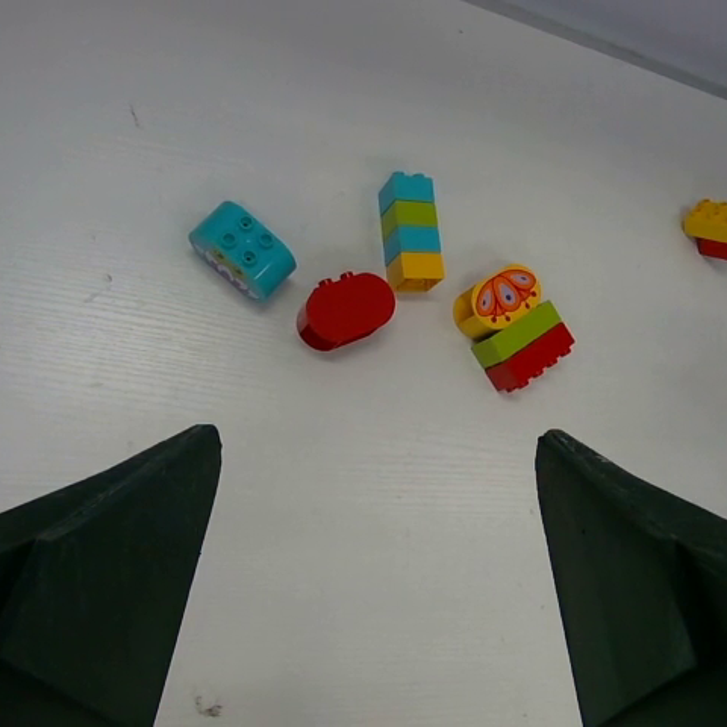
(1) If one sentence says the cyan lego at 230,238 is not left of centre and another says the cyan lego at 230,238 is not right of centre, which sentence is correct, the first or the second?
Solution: the second
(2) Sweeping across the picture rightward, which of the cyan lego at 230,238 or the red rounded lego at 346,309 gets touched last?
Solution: the red rounded lego
